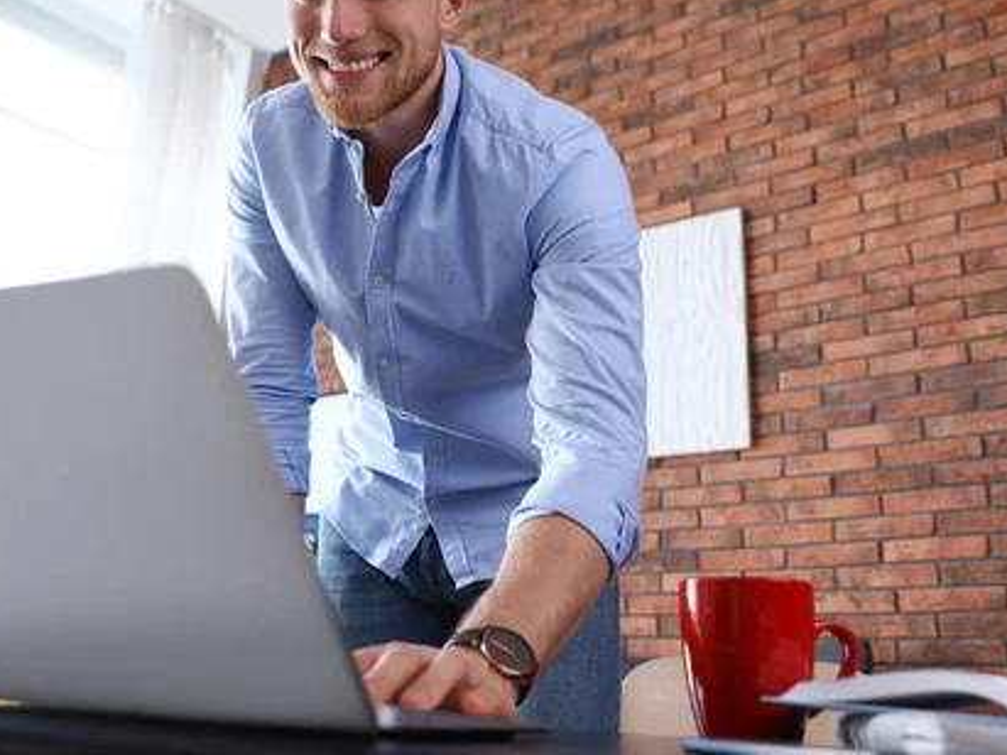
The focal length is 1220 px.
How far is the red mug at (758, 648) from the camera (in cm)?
76.2
